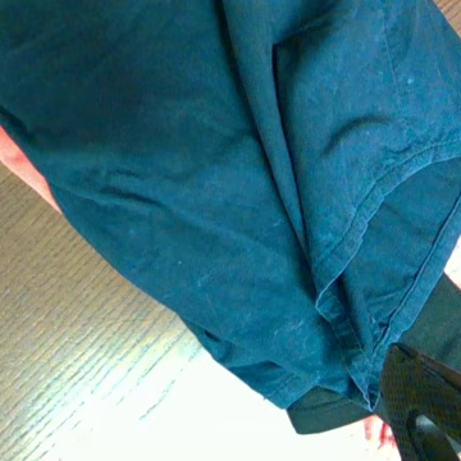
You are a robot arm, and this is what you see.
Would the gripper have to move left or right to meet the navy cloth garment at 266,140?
Right.
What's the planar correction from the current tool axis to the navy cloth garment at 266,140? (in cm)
Right by 4.8 cm / up by 2.4 cm.
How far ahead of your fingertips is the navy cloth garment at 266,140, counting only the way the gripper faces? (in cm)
14.3 cm.
